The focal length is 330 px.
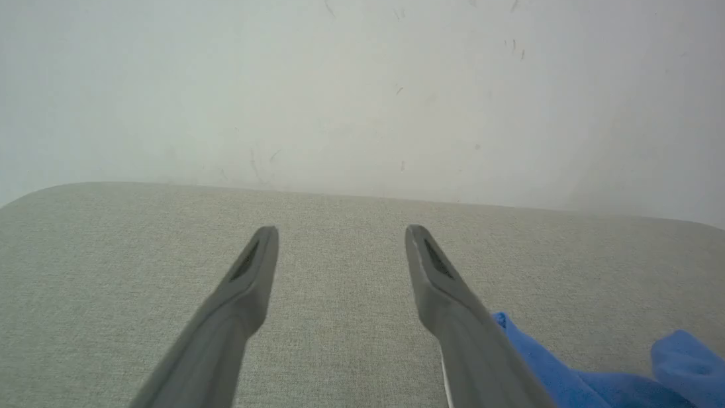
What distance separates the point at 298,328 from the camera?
0.817ft

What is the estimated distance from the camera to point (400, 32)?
0.478m

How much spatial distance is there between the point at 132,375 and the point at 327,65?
0.448 m

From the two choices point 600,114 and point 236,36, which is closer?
point 236,36

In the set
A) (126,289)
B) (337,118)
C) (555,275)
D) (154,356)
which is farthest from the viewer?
(337,118)

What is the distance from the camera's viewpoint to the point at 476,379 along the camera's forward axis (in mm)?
61

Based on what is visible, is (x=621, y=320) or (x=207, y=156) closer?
(x=621, y=320)

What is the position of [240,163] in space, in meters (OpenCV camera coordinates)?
(-0.223, -0.073, 0.590)

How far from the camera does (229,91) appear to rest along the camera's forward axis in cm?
51.7

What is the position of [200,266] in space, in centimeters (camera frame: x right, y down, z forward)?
(-14.7, 5.7, 29.6)

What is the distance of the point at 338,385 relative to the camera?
21.6 centimetres

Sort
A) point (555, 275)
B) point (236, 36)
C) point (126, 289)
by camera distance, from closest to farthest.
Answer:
point (126, 289) → point (555, 275) → point (236, 36)

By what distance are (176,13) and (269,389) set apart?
0.509 meters

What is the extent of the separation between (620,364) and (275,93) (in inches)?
20.76

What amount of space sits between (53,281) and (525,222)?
0.509m

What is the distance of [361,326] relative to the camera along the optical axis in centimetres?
25.6

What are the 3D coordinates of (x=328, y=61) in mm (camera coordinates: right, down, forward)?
(-52, -220, 498)

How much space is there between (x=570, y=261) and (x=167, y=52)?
0.613 metres

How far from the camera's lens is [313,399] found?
20.7 centimetres

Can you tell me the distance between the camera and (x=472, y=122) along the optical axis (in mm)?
560

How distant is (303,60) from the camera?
495mm

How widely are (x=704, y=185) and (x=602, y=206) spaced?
0.703ft
